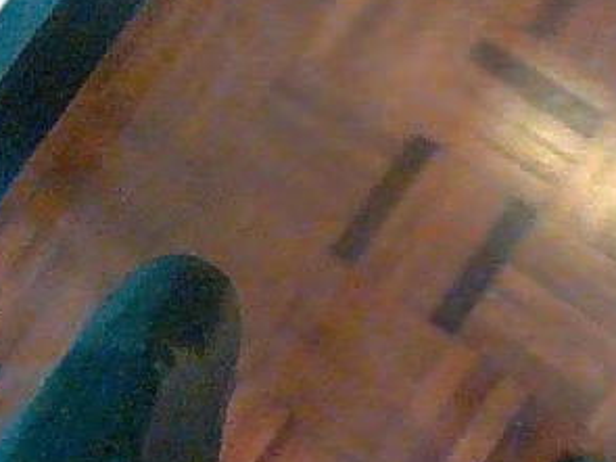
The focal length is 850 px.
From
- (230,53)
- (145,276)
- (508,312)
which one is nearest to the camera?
(145,276)

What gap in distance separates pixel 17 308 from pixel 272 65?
0.288 m

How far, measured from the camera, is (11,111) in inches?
27.98

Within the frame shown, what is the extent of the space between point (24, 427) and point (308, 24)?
682 millimetres

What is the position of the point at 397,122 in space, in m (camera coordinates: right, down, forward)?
(0.073, -0.088, 0.693)

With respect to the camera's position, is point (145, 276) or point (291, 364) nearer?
point (145, 276)

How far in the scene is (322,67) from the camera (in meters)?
0.717

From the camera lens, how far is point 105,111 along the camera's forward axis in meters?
0.748

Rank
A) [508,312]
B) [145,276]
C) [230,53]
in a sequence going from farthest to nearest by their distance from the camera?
[230,53]
[508,312]
[145,276]

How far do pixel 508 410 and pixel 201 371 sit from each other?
59.0 centimetres

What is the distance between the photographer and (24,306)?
2.390 ft

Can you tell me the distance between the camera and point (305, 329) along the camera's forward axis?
2.244 ft

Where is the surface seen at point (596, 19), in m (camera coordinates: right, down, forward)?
(0.231, -0.170, 0.670)

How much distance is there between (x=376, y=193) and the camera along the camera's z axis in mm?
692

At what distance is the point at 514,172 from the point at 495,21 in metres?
0.124

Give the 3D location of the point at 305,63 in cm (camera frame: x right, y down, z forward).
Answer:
(-0.1, -13.9, 72.1)

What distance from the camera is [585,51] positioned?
2.193 feet

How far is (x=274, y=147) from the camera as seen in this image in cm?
71.5

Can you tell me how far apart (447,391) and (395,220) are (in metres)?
0.142

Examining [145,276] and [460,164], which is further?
[460,164]

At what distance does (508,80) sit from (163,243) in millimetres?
309

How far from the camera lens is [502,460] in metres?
0.635
